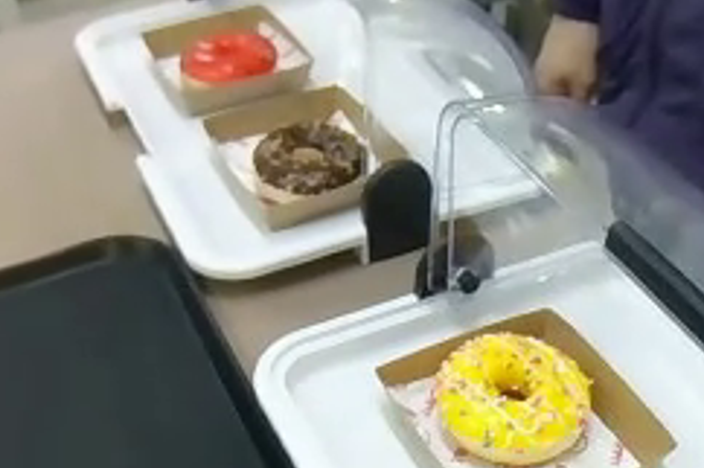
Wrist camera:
Which is horizontally closer to the left edge of the image, the yellow donut @ (510, 393) or the chocolate donut @ (304, 161)?
=> the chocolate donut
If pixel rows were numbered from the bottom of the photo upward, which of the chocolate donut @ (304, 161) or the yellow donut @ (510, 393) would sit on a higher-numbered row?
=> the chocolate donut
If you ran np.flipud on the photo, which side would the cardboard holder @ (621, 408) appear on, left or right?
=> right
Sorting by position in the frame with the highest in the image listed first, which of the chocolate donut @ (304, 161) or the yellow donut @ (510, 393) comes first?
=> the chocolate donut
